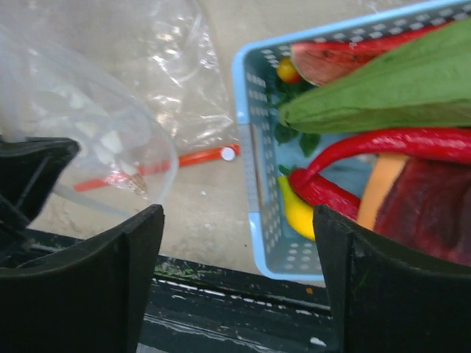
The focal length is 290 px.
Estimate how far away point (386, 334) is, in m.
0.078
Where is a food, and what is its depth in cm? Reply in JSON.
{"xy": [298, 212], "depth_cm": 30.5}
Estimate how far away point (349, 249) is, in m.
0.103
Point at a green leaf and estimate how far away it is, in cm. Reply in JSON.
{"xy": [285, 134], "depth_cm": 31.7}
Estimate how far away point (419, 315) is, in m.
0.063
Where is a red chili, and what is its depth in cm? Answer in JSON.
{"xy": [436, 143], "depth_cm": 21.5}
